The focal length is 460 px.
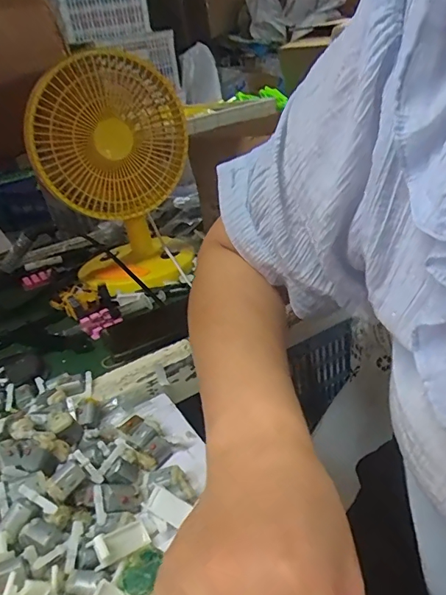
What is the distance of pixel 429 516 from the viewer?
0.978 feet

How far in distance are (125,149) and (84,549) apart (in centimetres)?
53.7

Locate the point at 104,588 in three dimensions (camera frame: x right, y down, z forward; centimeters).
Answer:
(-7.3, 17.9, 28.6)

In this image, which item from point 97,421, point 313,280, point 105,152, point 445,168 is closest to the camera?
point 445,168

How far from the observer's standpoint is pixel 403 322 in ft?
0.789

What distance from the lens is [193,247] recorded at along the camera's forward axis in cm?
80.6

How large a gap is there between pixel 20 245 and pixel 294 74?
4.895 ft

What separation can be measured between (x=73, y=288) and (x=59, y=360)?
16.1cm

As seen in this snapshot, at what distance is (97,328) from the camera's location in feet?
1.992

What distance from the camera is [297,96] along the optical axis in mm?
298

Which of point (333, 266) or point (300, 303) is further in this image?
point (300, 303)

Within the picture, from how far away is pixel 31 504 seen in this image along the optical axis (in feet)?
1.066

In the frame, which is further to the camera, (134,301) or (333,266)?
(134,301)

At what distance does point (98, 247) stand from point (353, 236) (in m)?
0.751

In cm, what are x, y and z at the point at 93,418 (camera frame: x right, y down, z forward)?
(-12.3, 11.5, 44.1)

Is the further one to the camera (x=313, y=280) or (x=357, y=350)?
(x=357, y=350)

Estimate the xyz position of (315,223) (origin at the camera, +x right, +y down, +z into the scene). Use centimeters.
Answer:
(5.4, -4.3, 27.2)

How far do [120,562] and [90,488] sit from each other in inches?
2.68

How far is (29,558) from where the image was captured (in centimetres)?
29.5

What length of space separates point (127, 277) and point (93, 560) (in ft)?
1.510

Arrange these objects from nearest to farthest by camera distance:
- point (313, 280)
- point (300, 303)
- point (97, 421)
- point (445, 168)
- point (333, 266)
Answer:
point (445, 168), point (333, 266), point (313, 280), point (300, 303), point (97, 421)

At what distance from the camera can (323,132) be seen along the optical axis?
260 mm

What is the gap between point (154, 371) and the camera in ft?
1.621
